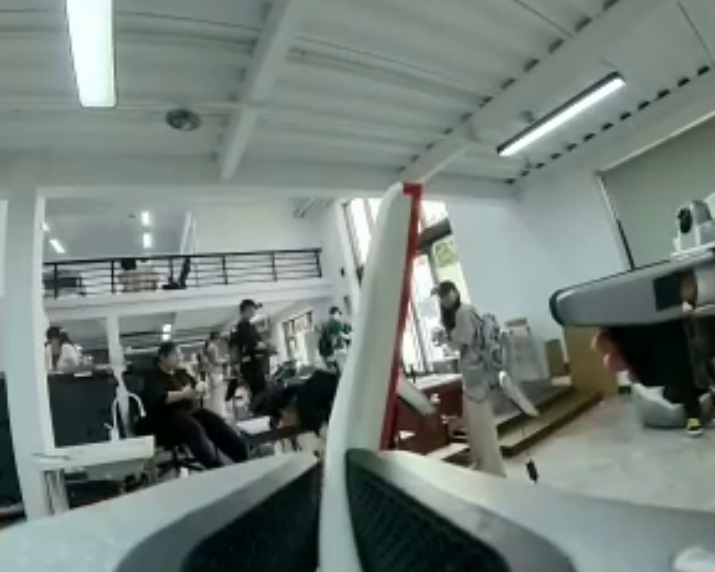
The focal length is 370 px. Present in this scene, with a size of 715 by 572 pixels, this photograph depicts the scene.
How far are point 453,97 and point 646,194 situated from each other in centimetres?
271.1

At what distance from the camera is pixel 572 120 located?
133.11 inches

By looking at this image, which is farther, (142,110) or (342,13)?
(142,110)

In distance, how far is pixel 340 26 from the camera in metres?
1.794

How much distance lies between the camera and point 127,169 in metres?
2.446

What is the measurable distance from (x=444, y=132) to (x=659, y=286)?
3.385 metres

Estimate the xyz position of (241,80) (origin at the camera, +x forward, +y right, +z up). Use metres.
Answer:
(2.041, -0.698, 1.268)

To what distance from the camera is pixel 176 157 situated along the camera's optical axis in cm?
266.4

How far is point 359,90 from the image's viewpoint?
2411mm

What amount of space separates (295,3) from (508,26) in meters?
1.381

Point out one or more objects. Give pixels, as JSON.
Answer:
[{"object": "squeegee", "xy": [377, 313]}]

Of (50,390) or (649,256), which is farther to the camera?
(649,256)

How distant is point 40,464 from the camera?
1.611 metres

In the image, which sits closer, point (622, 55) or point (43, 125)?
point (43, 125)

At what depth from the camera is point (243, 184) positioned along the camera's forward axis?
2.905 metres

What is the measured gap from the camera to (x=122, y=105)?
188.9cm

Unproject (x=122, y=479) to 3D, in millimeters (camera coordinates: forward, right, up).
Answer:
(1871, -1397, -1193)

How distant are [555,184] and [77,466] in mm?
5367
